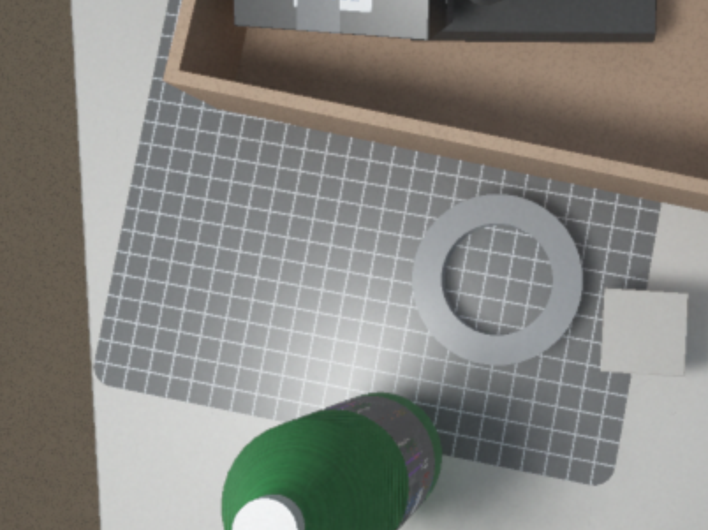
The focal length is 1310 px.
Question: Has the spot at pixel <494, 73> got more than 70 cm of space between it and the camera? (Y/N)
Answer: Y

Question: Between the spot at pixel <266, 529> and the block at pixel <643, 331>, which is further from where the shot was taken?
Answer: block at pixel <643, 331>

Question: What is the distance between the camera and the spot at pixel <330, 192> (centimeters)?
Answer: 93.2

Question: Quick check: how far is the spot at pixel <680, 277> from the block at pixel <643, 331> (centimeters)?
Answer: 7.1

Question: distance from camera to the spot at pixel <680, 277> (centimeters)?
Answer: 88.4

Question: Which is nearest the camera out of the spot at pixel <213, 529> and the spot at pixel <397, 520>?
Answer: spot at pixel <397, 520>

